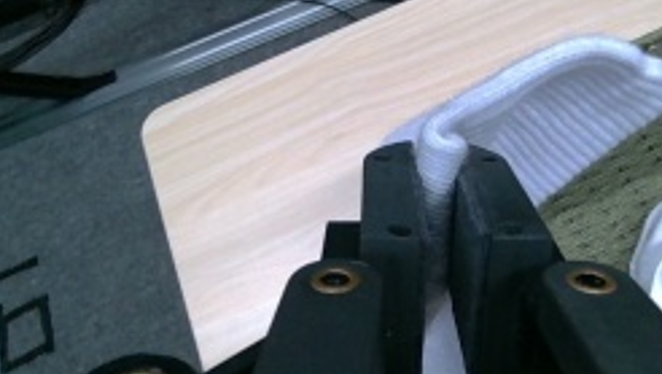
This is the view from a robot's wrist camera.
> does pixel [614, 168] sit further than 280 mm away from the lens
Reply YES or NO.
YES
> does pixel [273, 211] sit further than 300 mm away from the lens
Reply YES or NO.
YES
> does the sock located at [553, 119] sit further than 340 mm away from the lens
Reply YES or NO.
NO
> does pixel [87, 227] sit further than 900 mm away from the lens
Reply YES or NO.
YES
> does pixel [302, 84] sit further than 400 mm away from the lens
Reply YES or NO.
YES
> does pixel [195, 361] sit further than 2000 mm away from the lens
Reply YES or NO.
NO
